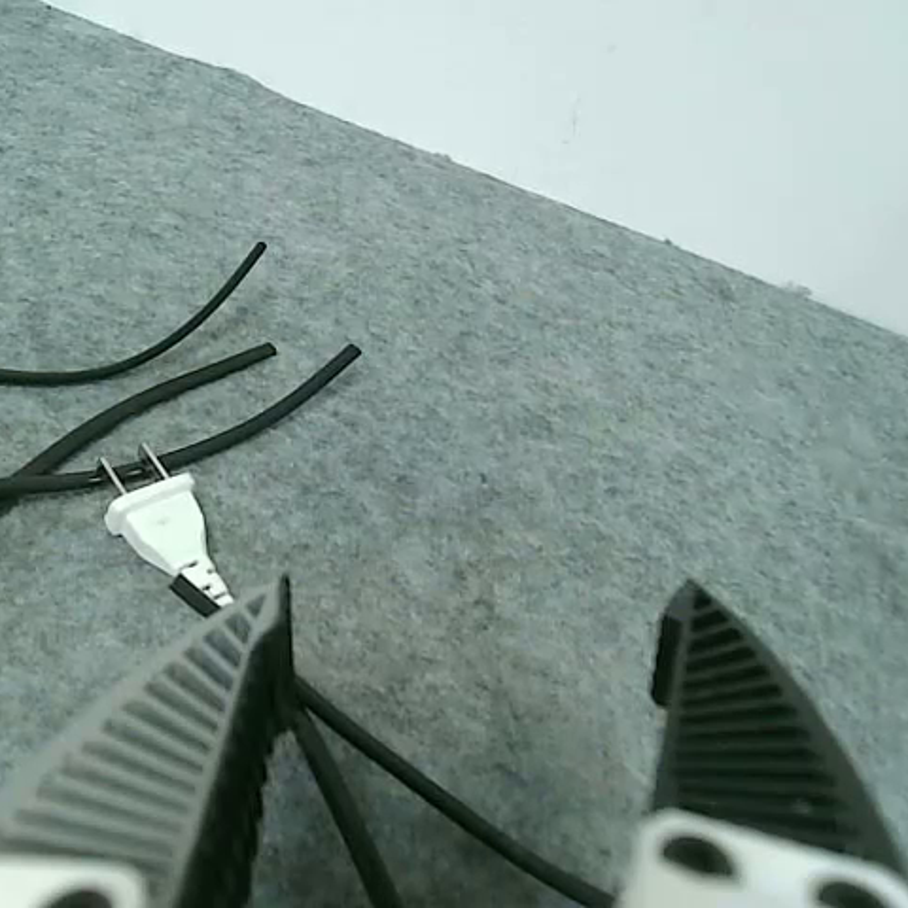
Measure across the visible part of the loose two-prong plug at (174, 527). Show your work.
Physical size ≈ 1.7 cm
Endpoints: (129, 543), (202, 519)
Size in the image = sqrt((202 - 129)^2 + (543 - 519)^2) = 77 px
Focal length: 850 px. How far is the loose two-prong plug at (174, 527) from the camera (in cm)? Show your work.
Depth = focal length * physical size / size in the image = 850 * 1.7 / 77 = 18.8 cm
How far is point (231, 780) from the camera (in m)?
0.09
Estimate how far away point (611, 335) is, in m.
0.30
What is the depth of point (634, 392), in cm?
28.8
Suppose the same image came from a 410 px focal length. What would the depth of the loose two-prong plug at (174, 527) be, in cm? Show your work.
Depth = focal length * physical size / size in the image = 410 * 1.7 / 77 = 9.1 cm
